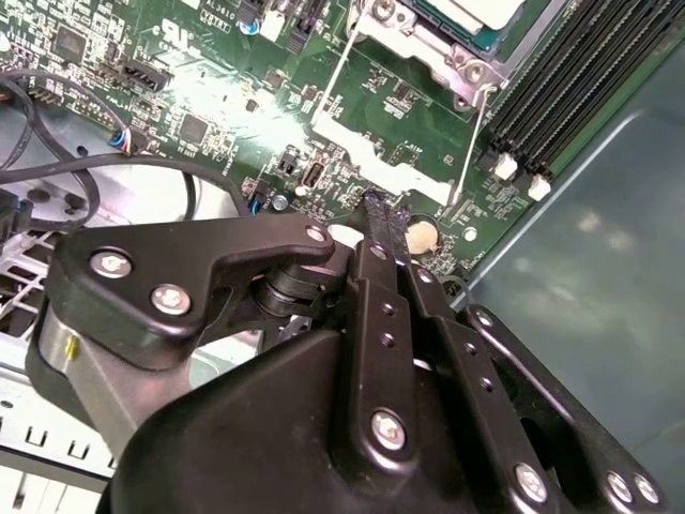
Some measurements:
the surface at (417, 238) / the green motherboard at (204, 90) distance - 124 millimetres
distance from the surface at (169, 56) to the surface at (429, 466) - 186 millimetres
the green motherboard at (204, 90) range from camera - 189 millimetres
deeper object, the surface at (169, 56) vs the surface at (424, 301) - the surface at (169, 56)
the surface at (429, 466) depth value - 69 millimetres
